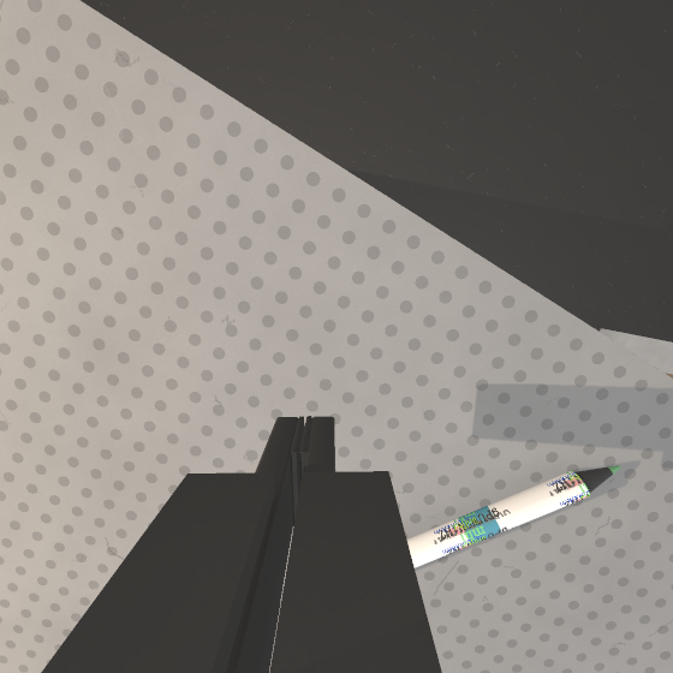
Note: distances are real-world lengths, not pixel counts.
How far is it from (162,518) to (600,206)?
3.643 ft

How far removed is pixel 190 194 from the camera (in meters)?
0.124

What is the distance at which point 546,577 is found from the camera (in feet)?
0.500

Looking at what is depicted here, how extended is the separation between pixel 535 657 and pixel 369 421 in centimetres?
15.3

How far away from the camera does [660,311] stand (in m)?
0.871

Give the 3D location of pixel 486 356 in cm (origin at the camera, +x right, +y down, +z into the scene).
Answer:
(6.2, 0.8, 13.3)

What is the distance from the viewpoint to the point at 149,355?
0.136 metres

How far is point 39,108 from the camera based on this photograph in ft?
0.391

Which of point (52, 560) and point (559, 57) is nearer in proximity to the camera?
point (52, 560)

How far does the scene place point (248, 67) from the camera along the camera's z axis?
78.2 cm

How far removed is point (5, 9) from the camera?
0.373 ft

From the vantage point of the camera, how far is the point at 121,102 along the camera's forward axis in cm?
11.8

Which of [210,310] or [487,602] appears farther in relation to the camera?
[487,602]

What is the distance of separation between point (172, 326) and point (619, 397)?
0.625ft

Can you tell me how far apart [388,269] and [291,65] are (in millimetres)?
918

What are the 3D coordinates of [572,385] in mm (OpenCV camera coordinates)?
(100, 21, 135)

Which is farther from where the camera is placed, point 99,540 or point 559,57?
point 559,57
